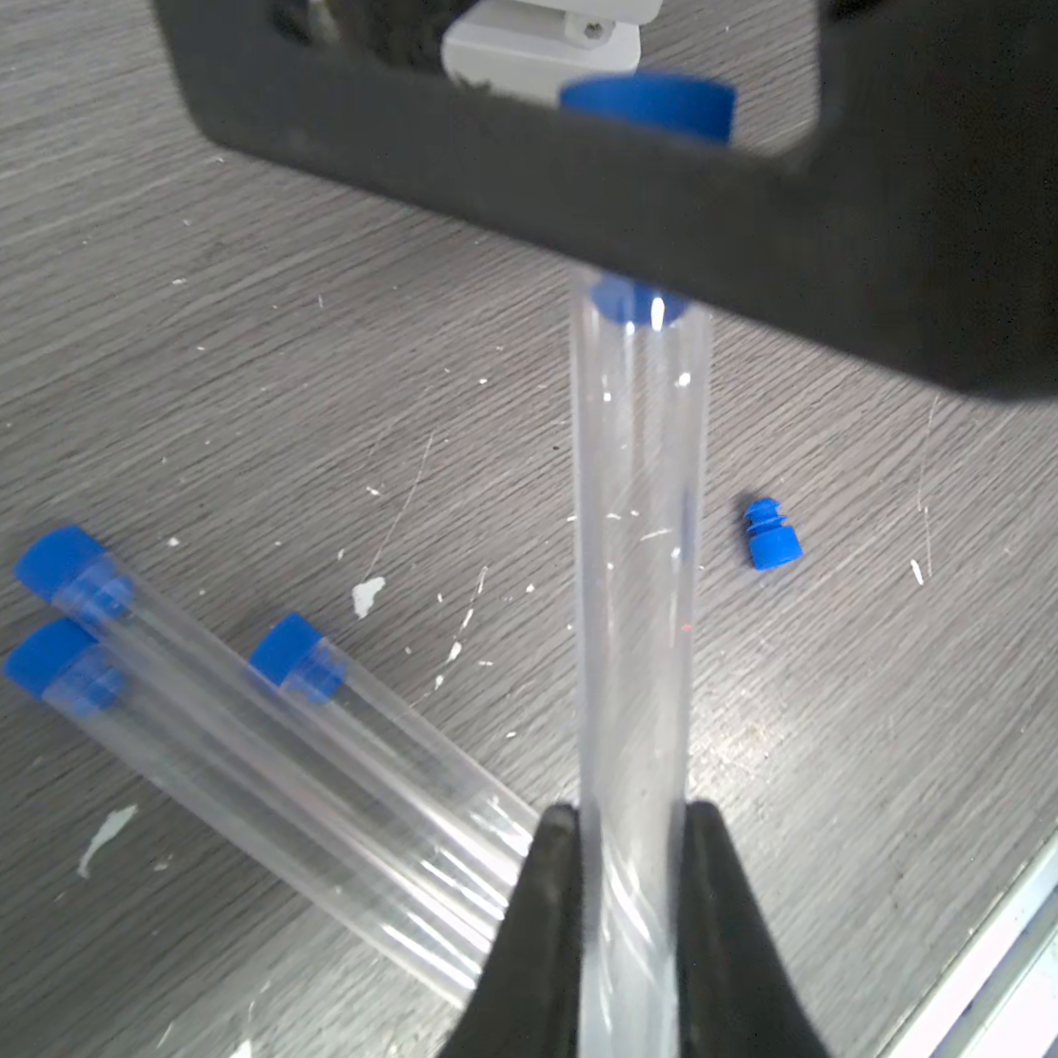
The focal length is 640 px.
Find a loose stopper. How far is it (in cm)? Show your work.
Position in the image: (772, 536)
Edge pixels: (758, 498), (781, 565)
Apparent size = sqrt((781 - 758)^2 + (565 - 498)^2) = 71 px
Real size ≈ 2.2 cm
Distance = focal length * real size / apparent size = 640 * 2.2 / 71 = 19.8 cm
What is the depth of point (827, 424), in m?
0.235
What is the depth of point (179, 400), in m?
0.172
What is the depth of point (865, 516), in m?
0.231
